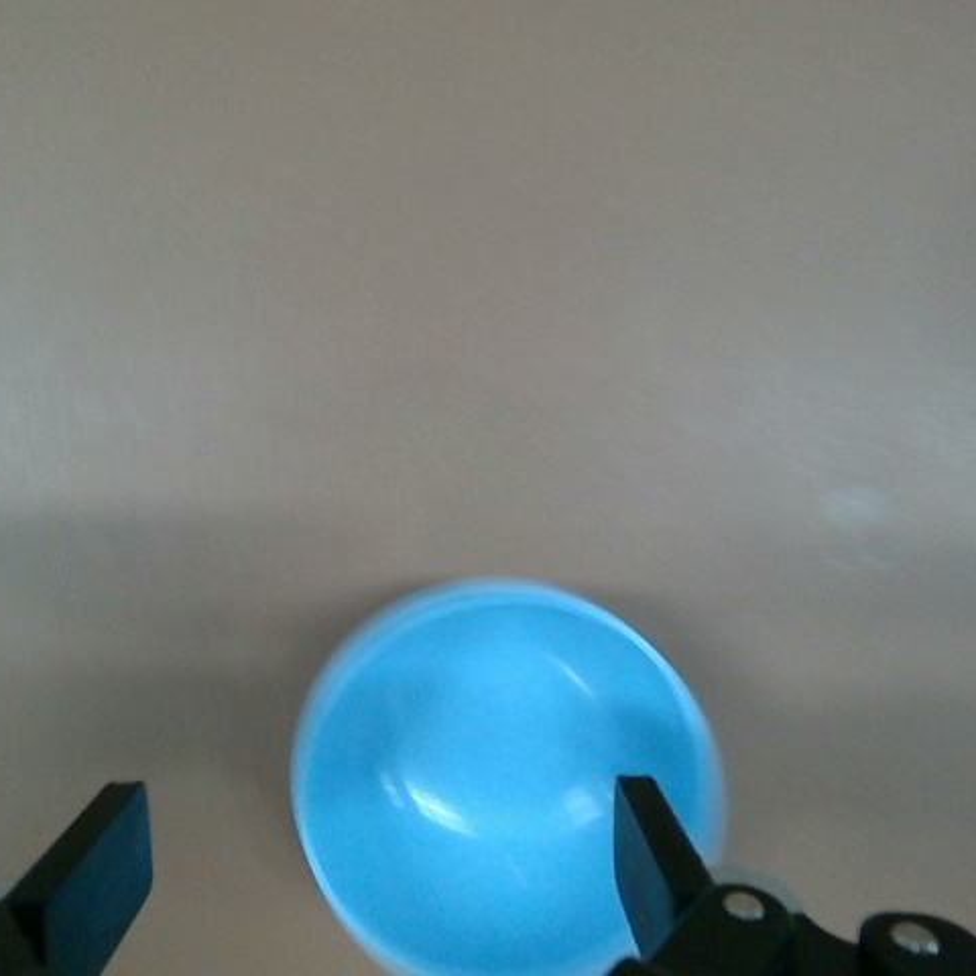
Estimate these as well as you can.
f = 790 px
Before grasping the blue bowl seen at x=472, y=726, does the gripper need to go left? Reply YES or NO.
NO.

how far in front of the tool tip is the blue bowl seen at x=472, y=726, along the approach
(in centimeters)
13.4

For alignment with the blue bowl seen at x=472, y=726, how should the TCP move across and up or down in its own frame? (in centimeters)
2.4 right, 3.7 down

